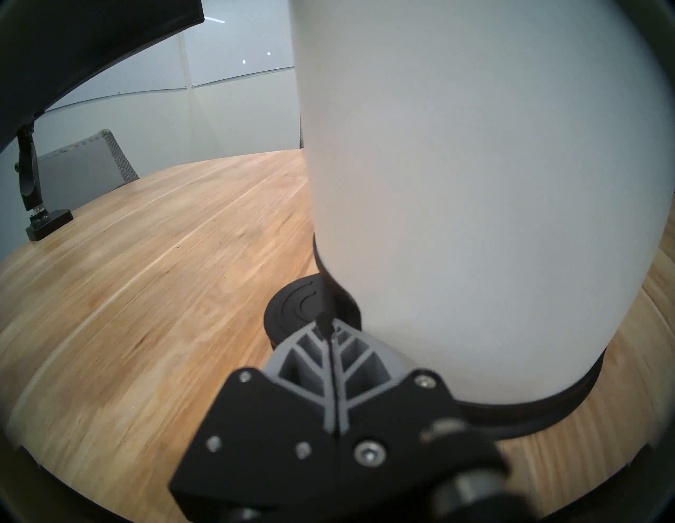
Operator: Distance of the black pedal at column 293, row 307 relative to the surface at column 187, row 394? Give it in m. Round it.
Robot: The distance of the surface at column 187, row 394 from the black pedal at column 293, row 307 is about 0.07 metres.
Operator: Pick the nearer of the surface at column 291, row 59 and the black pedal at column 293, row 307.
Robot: Comparing the surface at column 291, row 59 and the black pedal at column 293, row 307, the smaller distance from the camera belongs to the black pedal at column 293, row 307.
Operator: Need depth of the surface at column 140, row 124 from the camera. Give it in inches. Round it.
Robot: The distance between the lens and the surface at column 140, row 124 is 75 inches.
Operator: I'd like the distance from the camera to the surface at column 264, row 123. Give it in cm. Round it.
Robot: The depth of the surface at column 264, row 123 is 243 centimetres.
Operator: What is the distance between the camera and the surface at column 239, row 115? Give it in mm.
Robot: The surface at column 239, row 115 is at a depth of 2397 millimetres.
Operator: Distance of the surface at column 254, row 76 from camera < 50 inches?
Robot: No.
